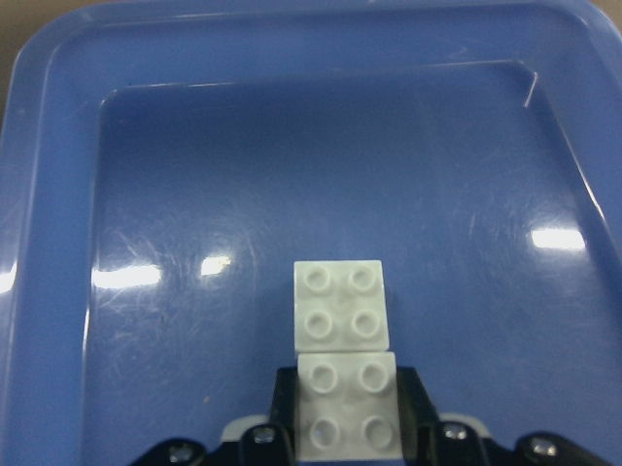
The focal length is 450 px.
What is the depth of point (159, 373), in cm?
16.3
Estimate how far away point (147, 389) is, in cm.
16.1
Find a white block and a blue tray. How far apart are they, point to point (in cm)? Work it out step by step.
White block: at (340, 308), depth ≈ 15.5 cm
Blue tray: at (195, 146), depth ≈ 20.5 cm
Gap across the image ≈ 9.0 cm
Depth gap = 20.5 − 15.5 = 5.0 cm
Total distance = √(gap across the image² + depth gap²) = √(9.0² + 5.0²) = 10.3 cm
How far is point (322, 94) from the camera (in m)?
0.221
